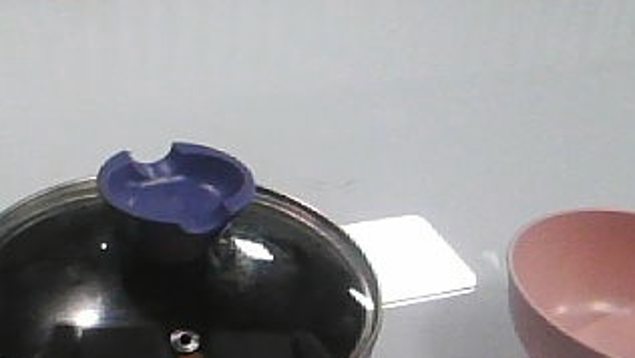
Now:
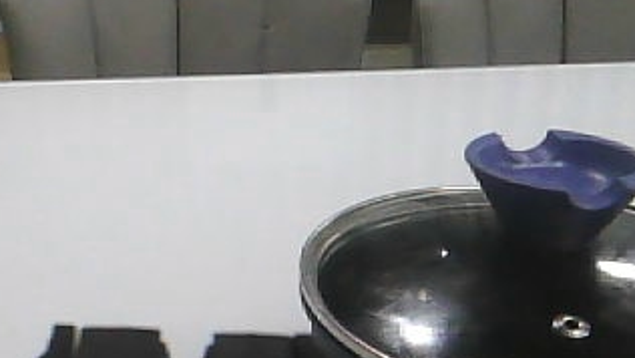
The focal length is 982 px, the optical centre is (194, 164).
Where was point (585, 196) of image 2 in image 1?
[199, 215]
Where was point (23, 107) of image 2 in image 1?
out of view
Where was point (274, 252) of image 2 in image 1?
out of view
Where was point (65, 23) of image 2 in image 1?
out of view
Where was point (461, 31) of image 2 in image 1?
out of view
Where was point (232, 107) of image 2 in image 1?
out of view
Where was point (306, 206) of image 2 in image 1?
out of view
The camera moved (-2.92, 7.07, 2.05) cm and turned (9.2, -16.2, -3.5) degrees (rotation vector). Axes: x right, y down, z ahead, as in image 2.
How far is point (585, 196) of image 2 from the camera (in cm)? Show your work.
Same point in image 1: (199, 215)
Lens distortion: small
With the camera's turn undone = (199, 215) rotated by (-9.2, 16.2, 3.5) degrees = (480, 392)
Shift in y = 392 - 196 = 196 px
Pixels from centre = 392 - 164 = 228 px
Depth = (focal length * move down - pixels from centre * move ahead) / shift = (982 * 7.07 - 228 * 2.05) / 196 = (6942.74 - 467.4) / 196 = 6475.34 / 196 = 33.0 cm
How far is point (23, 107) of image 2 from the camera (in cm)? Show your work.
Same point in image 1: out of view, so can't triangulate
Depth by eye ~ 82.6 cm
